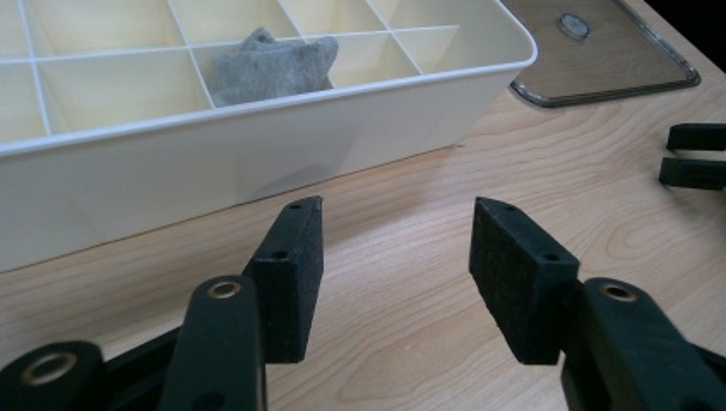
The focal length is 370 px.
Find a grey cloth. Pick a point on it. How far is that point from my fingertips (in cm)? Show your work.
Where the fingertips would meet: pixel (394, 230), depth ≈ 11.4 cm
Grey cloth: pixel (271, 69), depth ≈ 16.2 cm
Ahead = object depth - fingertip depth = 16.2 - 11.4 = 4.8 cm
Right of the fingertips ≈ -5.0 cm
Down from the fingertips ≈ -6.7 cm
Straight-line distance = √(ahead² + right² + down²) = √(4.8² + (-5.0)² + (-6.7)²) = 9.6 cm
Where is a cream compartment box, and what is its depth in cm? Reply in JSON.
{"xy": [129, 158], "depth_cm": 11.9}
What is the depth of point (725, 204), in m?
0.323
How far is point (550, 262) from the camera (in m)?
0.071
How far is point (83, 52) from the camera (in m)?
0.207
